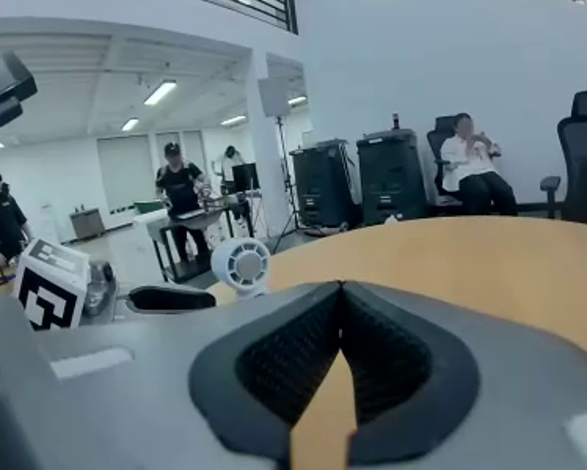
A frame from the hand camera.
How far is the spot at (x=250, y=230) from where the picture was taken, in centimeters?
Approximately 248.0 cm.
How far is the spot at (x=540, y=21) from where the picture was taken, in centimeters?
Approximately 76.2 cm.
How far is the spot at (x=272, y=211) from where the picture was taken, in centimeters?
Approximately 258.2 cm.
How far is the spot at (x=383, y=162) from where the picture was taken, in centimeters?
Approximately 180.1 cm.
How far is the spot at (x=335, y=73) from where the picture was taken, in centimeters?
Approximately 220.3 cm.
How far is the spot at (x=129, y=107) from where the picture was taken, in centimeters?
Approximately 348.4 cm.
